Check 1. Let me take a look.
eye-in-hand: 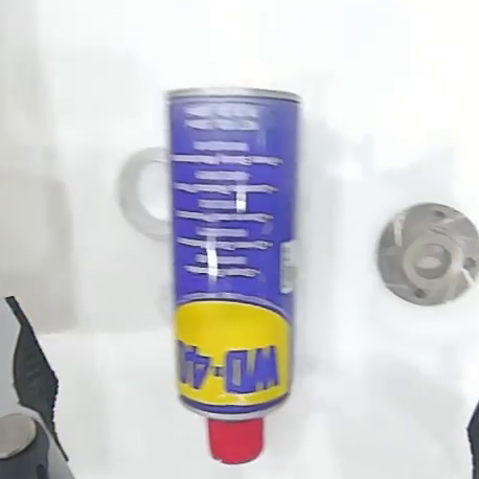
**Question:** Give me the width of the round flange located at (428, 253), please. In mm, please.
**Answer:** The width across the round flange located at (428, 253) works out to 56 millimeters.

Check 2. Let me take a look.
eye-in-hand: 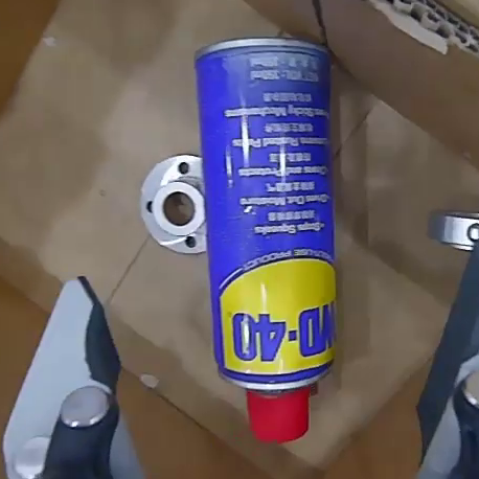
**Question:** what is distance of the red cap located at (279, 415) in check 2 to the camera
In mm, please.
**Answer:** The distance between the lens and the red cap located at (279, 415) in check 2 is 257 millimeters.

